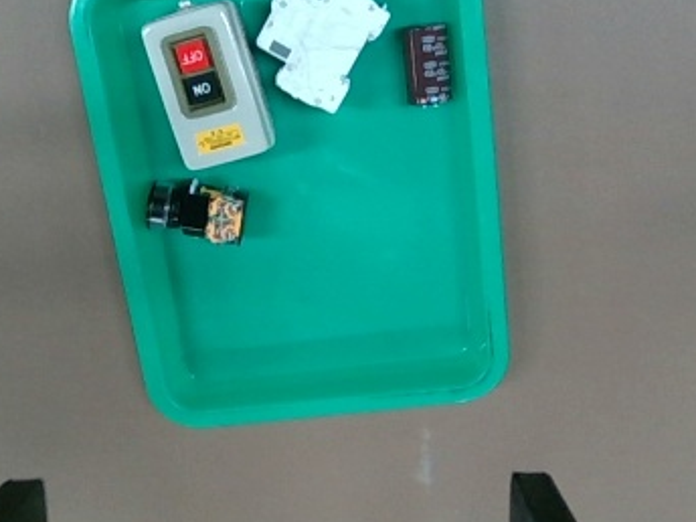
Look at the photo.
- deeper object, pixel (355, 478) vs pixel (90, 106): Pixel (355, 478)
- deeper object, pixel (63, 124) vs pixel (114, 450): Pixel (114, 450)
- straight-line distance pixel (90, 106) to pixel (114, 450): 28.1 cm
- pixel (425, 359) depth: 59.7 cm
- 3D distance between pixel (373, 211) and pixel (355, 478): 22.2 cm
- pixel (373, 211) depth (from camera): 55.8 cm
- pixel (357, 213) z distance from camera: 55.9 cm
